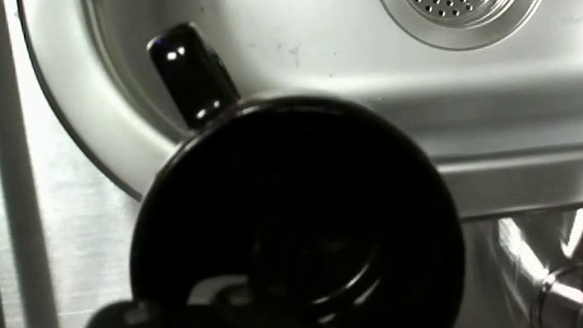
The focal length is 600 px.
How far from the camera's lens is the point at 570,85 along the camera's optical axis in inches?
16.44

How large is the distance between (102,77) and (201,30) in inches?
6.64

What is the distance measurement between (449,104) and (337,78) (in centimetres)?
8.0

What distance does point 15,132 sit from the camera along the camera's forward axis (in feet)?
1.023

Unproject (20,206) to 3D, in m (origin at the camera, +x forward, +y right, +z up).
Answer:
(0.315, -0.139, -0.022)

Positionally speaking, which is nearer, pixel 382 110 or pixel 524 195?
pixel 524 195

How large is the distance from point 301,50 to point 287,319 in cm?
32.7

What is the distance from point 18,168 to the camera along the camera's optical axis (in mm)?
316

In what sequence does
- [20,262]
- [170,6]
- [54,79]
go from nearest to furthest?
[54,79] → [20,262] → [170,6]

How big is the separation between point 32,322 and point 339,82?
0.791 feet

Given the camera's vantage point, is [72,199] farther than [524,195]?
Yes

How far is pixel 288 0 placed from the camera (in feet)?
1.364

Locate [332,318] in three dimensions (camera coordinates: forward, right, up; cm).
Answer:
(18.3, 1.3, -4.7)

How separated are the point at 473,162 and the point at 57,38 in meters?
0.188

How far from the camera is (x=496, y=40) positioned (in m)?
0.420

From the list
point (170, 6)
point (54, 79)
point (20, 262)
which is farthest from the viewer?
point (170, 6)

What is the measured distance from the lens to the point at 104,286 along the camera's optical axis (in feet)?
1.122

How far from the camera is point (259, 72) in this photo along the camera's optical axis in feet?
1.367

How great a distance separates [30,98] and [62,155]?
3.3 centimetres

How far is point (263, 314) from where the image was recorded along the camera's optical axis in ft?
0.362

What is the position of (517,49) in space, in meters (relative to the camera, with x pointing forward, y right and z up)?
(0.421, 0.158, 0.080)

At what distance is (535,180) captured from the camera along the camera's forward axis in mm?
277

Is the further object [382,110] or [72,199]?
[382,110]
